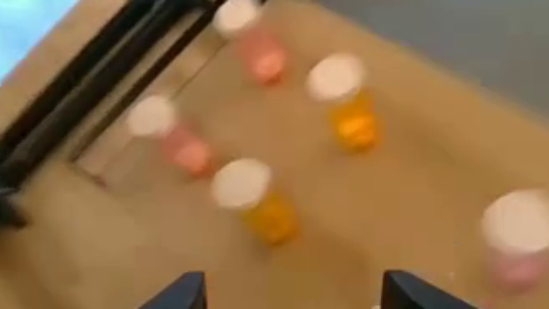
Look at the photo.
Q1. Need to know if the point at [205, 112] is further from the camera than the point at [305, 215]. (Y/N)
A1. Y

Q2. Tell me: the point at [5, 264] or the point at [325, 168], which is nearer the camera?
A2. point at [325, 168]

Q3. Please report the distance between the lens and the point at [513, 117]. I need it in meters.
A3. 0.302

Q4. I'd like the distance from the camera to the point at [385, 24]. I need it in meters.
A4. 1.609

